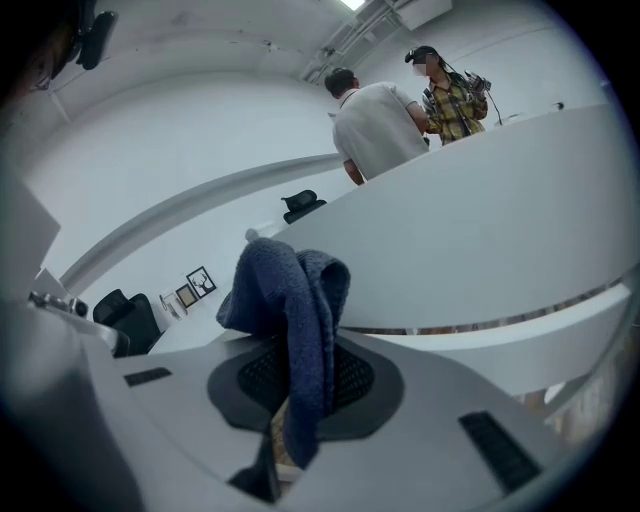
Distance of the surface at (313, 148) from the lens in m? Answer: 1.51 m
Distance of the surface at (299, 178) from the lens in m? Answer: 1.53 m
Distance of the surface at (324, 121) from the lens in m? Answer: 1.71 m
Distance of the surface at (285, 269) from the lens in m? Answer: 0.06 m
Distance of the surface at (207, 223) from the lens in m? Answer: 1.01 m
Distance of the surface at (213, 166) from the lens in m? Answer: 0.94 m
depth of the surface at (302, 162)
In m, please. Answer: 1.52 m
